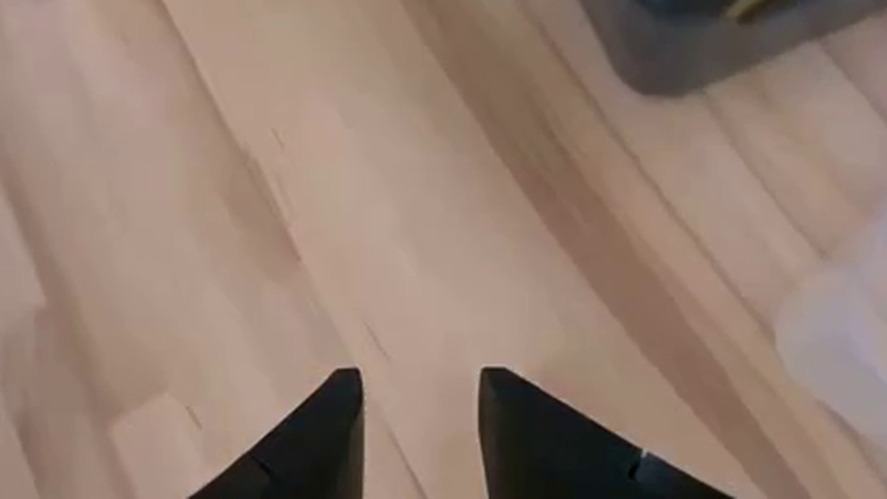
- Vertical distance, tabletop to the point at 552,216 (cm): 0
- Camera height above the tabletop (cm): 32
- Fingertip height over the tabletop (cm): 21
